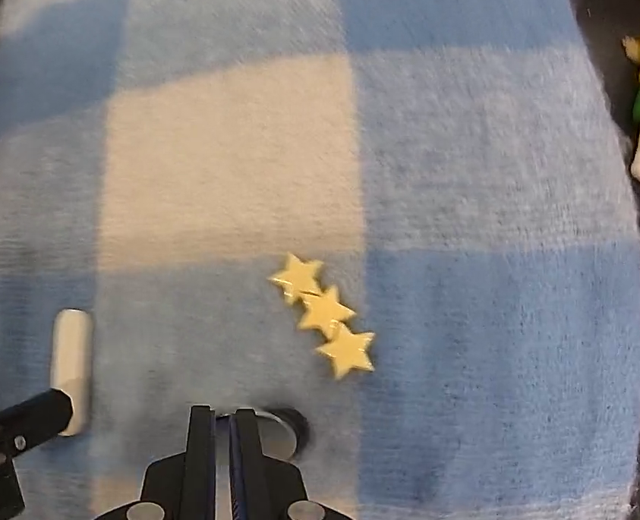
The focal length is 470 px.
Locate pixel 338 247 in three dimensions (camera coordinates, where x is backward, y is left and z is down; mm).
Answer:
(-198, -8, -5)

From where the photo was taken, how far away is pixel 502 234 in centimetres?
18.9

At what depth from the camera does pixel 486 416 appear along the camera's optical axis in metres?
0.176

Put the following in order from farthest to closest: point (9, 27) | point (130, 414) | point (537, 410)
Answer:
1. point (9, 27)
2. point (130, 414)
3. point (537, 410)

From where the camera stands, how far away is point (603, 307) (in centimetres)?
17.7

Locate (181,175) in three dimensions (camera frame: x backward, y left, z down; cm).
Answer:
(-21.5, 6.5, -4.1)

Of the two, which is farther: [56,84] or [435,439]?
[56,84]

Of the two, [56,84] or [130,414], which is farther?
[56,84]

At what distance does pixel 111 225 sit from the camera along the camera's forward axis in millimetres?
215

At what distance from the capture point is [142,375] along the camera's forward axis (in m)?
0.199

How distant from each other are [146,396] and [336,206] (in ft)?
0.396

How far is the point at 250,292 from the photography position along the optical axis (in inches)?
7.85

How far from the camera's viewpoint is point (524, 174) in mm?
193

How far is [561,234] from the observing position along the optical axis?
0.186 metres

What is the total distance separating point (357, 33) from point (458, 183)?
90mm

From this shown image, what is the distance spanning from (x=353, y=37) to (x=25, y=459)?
0.280 metres

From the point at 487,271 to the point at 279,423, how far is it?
0.106 metres

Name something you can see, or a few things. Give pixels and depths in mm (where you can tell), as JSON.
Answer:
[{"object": "yellow three-star clip", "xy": [323, 313], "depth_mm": 186}, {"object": "black ring", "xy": [289, 422]}]
